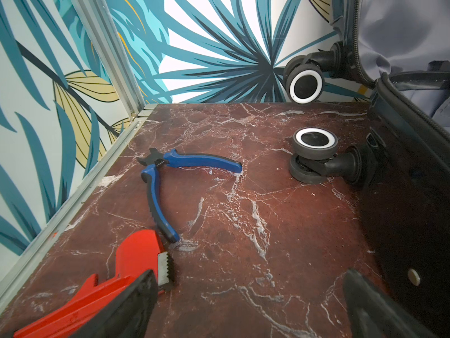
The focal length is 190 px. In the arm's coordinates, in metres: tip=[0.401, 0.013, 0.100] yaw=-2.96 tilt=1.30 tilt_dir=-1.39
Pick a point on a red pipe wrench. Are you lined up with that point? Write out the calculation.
Red pipe wrench: pixel (102, 287)
Spot straight below the gripper: (249, 319)
Offset right in the picture ≈ -0.120 m
Offset up in the picture ≈ 0.017 m
Picture right, in the arm's axes = (cos(yaw), sin(yaw)) = (cos(-2.96), sin(-2.96)) = (-0.984, -0.181)
Picture up, in the arm's axes = (-sin(yaw), cos(yaw)) = (0.181, -0.984)
Move = offset right × picture right + offset up × picture up = -0.120 × (-0.984, -0.181) + 0.017 × (0.181, -0.984) = (0.121, 0.005) m
New position = tip + move = (0.401, 0.013) + (0.121, 0.005) = (0.522, 0.018) m
Distance to move = √(0.121² + 0.005²) = 0.121 m
Lined up (within 0.02 m)? 0.121 ≥ 0.02, so no
